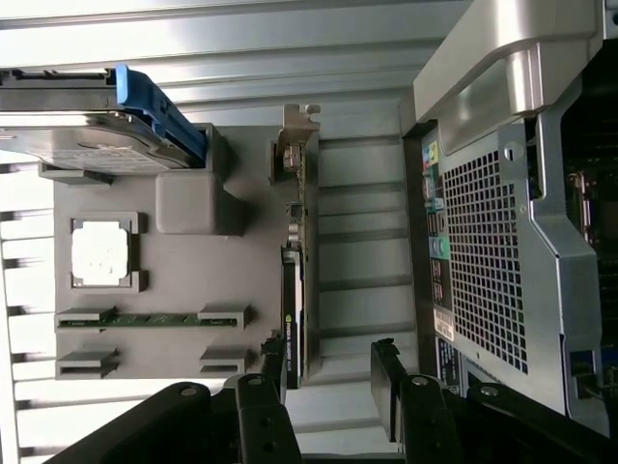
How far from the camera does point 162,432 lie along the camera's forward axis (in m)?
0.086

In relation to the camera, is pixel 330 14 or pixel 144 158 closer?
pixel 144 158

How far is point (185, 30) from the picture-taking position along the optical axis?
31.9 centimetres

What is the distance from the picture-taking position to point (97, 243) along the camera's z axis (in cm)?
29.6

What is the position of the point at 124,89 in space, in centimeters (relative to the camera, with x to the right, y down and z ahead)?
(-7.5, -6.0, 15.4)

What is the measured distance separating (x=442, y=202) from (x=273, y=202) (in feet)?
0.433

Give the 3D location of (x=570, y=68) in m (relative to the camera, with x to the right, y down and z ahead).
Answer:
(0.108, -0.070, 0.155)

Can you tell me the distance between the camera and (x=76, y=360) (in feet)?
0.952

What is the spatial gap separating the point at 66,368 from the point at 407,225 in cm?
29.2

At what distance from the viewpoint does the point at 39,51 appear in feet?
1.045

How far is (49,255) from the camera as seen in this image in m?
0.319

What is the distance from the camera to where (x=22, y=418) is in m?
0.321

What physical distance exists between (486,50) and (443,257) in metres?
0.149

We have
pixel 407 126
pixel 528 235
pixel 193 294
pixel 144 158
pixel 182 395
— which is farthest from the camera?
pixel 193 294

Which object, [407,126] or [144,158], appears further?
[407,126]

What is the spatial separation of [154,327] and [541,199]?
0.262m

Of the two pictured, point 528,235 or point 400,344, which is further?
point 400,344

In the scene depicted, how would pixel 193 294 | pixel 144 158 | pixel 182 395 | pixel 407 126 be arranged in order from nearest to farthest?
1. pixel 182 395
2. pixel 144 158
3. pixel 407 126
4. pixel 193 294

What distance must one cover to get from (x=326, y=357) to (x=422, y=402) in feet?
0.771

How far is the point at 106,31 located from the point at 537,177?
345mm

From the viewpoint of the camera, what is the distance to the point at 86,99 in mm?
163

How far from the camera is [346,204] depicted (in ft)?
1.052

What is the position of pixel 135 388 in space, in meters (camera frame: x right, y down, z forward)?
(-0.146, 0.129, 0.321)
